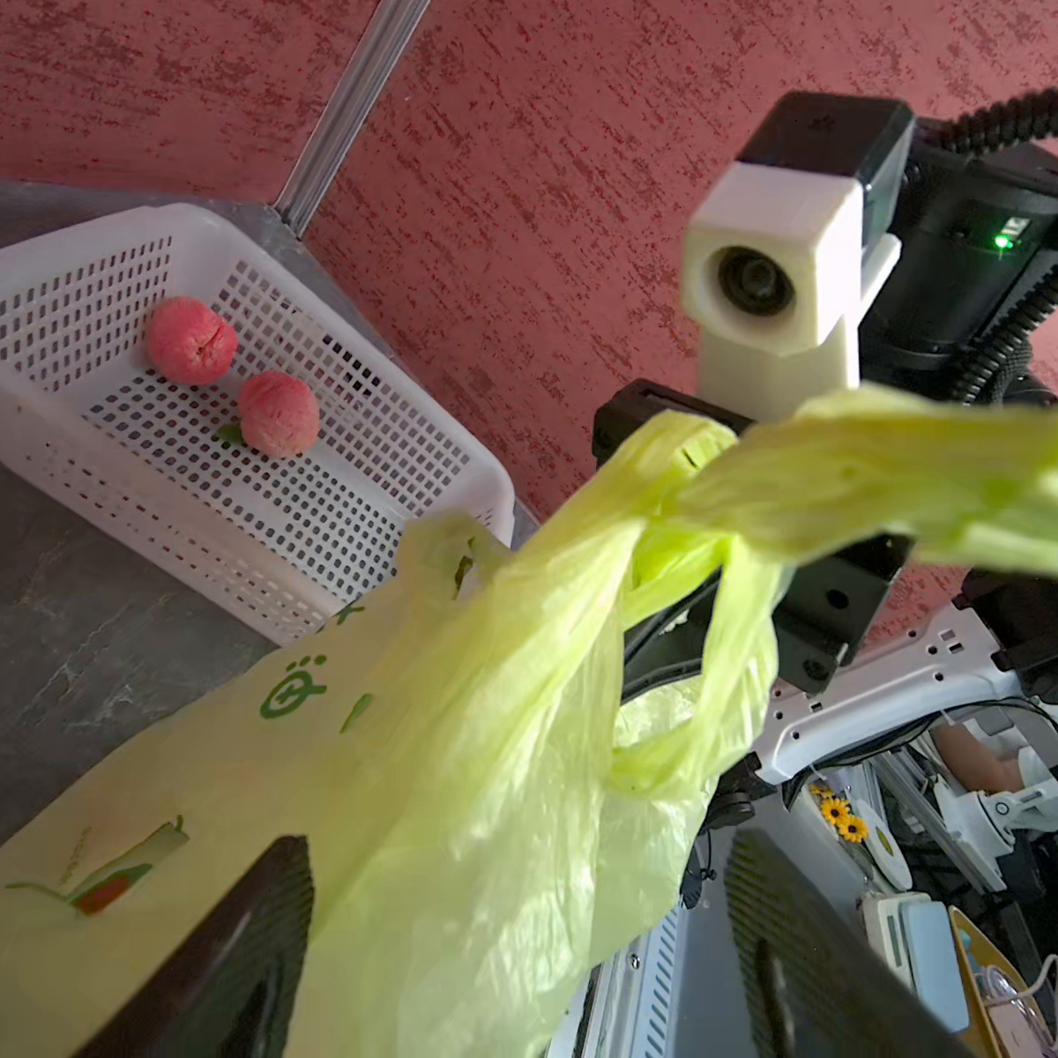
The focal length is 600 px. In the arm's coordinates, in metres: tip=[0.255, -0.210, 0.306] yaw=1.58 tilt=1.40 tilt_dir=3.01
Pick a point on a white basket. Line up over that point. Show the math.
White basket: pixel (48, 248)
Spot straight below the gripper: below the picture
Error right in the picture ≈ -0.205 m
Error up in the picture ≈ 0.319 m
Picture right, in the arm's axes = (cos(yaw), sin(yaw)) = (cos(1.58), sin(1.58)) = (-0.009, 1.000)
Picture up, in the arm's axes = (-sin(yaw), cos(yaw)) = (-1.000, -0.009)
Move = error right · picture right + error up · picture up = -0.205 · (-0.009, 1.000) + 0.319 · (-1.000, -0.009) = (-0.317, -0.208) m
Goal = tip + move = (0.255, -0.210) + (-0.317, -0.208) = (-0.062, -0.418) m
Length of the move = √((-0.317)² + (-0.208)²) = 0.379 m
Lined up to begin with (within 0.02 m)? 0.379 ≥ 0.02, so no
